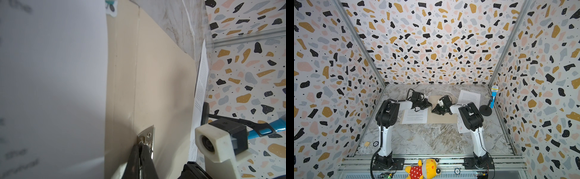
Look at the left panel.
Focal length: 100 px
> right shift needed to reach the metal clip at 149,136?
yes
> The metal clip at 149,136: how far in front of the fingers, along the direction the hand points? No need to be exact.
0.02 meters
